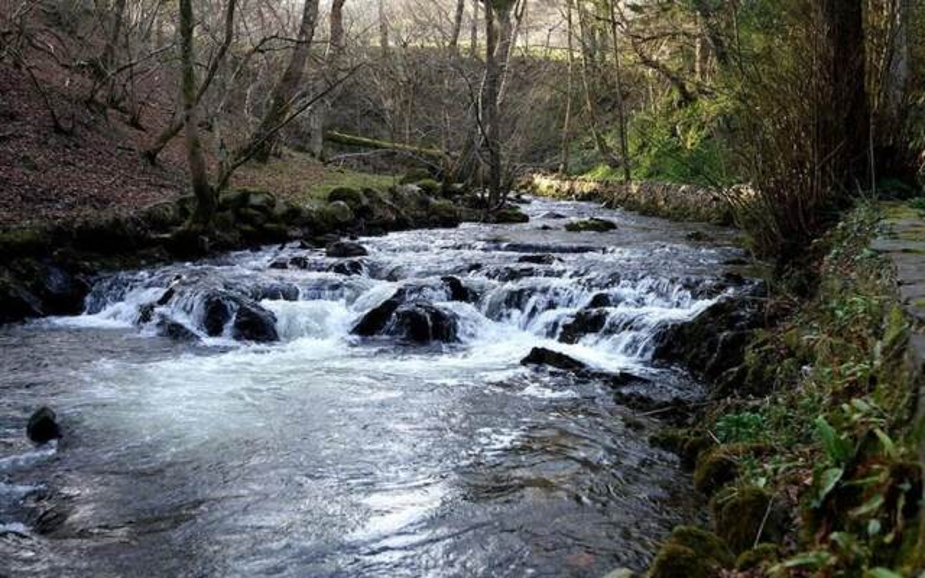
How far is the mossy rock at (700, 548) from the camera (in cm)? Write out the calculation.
Opposite edges: (672, 531), (733, 560)
Real size ≈ 31.2 cm
Size in pixels = √((733 − 672)² + (560 − 531)²) = 68 px
Focal length ≈ 770 px
Distance from the camera = focal length × real size / size in pixels = 770 × 31.2 / 68 = 353.3 cm
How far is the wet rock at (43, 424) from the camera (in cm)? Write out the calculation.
Opposite edges: (43, 406), (43, 444)
Real size ≈ 31.1 cm
Size in pixels = 444 − 406 = 38 px
Distance from the camera = focal length × real size / size in pixels = 770 × 31.1 / 38 = 630.2 cm
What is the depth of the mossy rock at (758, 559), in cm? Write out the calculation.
Opposite edges: (735, 567), (780, 551)
Real size ≈ 20.5 cm
Size in pixels = √((780 − 735)² + (567 − 551)²) = 48 px
Distance from the camera = focal length × real size / size in pixels = 770 × 20.5 / 48 = 328.9 cm
